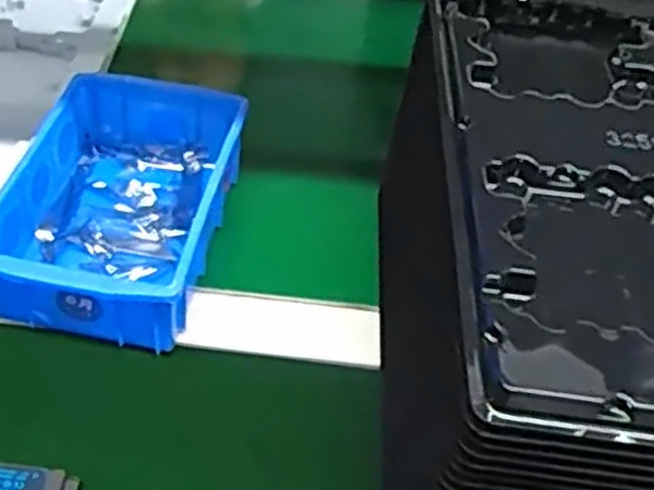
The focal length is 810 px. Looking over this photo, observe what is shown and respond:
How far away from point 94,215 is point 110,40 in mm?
239

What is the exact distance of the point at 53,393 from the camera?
457 millimetres

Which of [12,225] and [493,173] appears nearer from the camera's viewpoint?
[493,173]

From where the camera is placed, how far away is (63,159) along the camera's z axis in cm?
56.2

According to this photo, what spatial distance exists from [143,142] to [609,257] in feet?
1.210

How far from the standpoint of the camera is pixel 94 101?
58.1cm

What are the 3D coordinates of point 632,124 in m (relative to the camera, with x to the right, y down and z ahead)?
(0.138, -0.056, 0.393)

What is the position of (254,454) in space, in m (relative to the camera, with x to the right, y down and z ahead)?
(-0.040, 0.114, 0.445)

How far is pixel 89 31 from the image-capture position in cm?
71.1

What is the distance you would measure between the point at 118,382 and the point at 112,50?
0.365m

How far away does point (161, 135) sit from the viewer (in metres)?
0.600

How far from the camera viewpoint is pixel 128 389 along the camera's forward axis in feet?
1.523

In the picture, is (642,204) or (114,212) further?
(114,212)

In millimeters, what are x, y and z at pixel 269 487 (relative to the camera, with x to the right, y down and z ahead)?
(-31, 128, 435)

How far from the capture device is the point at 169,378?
0.471m

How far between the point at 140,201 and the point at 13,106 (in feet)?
0.547

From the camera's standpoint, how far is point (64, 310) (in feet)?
1.539

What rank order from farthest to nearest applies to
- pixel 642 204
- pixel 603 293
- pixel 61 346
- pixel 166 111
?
pixel 166 111 > pixel 61 346 > pixel 642 204 > pixel 603 293

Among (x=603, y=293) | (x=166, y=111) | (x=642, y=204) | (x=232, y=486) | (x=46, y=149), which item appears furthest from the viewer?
(x=166, y=111)

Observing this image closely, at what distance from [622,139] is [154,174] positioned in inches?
13.09

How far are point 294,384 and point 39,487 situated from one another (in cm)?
15.5

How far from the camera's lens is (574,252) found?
348 mm

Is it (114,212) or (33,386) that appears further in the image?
(114,212)
